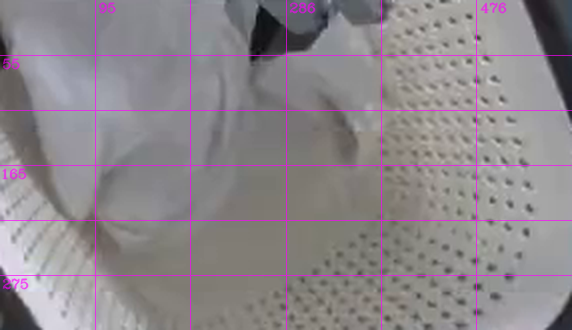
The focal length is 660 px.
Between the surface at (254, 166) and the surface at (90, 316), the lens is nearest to the surface at (90, 316).
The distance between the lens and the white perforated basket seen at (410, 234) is 0.476 meters.
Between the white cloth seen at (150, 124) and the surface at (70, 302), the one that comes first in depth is the surface at (70, 302).
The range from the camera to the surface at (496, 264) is 0.411 meters.
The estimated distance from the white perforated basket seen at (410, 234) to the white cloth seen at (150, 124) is 0.193 meters.
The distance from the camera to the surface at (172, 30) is 0.447 meters.
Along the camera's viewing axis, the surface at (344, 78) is 0.496 meters out.
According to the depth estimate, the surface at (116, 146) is 0.439 meters from the camera.
